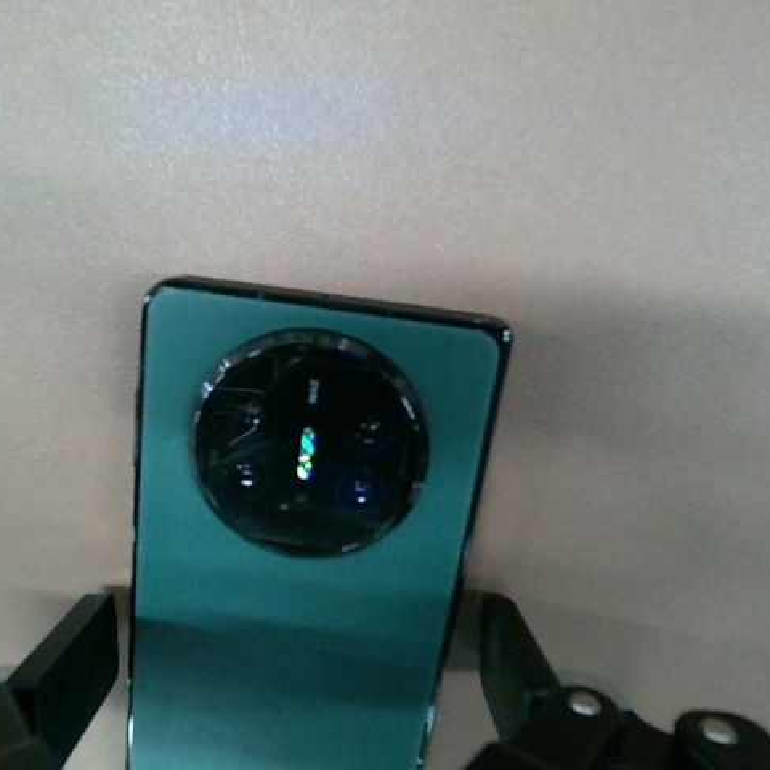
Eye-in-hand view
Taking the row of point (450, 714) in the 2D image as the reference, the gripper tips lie above it.
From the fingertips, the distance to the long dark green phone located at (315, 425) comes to 7 centimetres.
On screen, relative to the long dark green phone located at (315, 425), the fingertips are lower.
